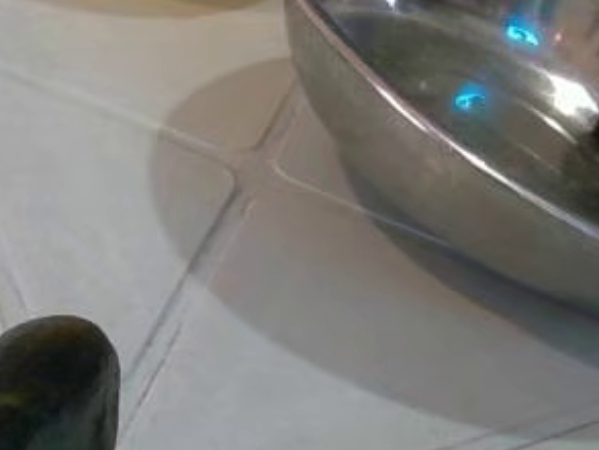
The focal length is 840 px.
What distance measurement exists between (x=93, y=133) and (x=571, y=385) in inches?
5.35

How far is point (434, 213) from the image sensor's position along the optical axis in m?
0.188

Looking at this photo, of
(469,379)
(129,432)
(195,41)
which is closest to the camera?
(129,432)

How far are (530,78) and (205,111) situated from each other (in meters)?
0.115

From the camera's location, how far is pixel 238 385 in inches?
6.46

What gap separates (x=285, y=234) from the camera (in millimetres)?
206

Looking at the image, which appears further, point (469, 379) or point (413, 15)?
point (413, 15)

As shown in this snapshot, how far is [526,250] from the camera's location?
178 mm

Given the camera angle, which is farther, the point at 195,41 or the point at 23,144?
the point at 195,41

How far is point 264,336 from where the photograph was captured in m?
0.177

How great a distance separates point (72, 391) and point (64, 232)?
0.112m

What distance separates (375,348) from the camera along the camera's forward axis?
0.180m

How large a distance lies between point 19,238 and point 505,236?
0.347 ft

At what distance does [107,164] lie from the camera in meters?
0.214

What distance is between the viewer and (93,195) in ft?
0.667

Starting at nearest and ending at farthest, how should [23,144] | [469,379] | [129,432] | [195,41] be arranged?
[129,432] < [469,379] < [23,144] < [195,41]

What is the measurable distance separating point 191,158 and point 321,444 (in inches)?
3.75

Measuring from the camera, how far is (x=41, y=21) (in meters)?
0.268

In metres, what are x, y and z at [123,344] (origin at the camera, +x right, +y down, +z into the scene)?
(-0.035, 0.024, 0.167)

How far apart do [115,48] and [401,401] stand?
0.492 feet

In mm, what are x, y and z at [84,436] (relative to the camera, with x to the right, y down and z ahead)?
(-23, 22, 86)

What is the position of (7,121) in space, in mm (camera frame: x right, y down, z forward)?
(-75, -26, 220)

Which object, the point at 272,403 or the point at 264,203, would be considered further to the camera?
the point at 264,203
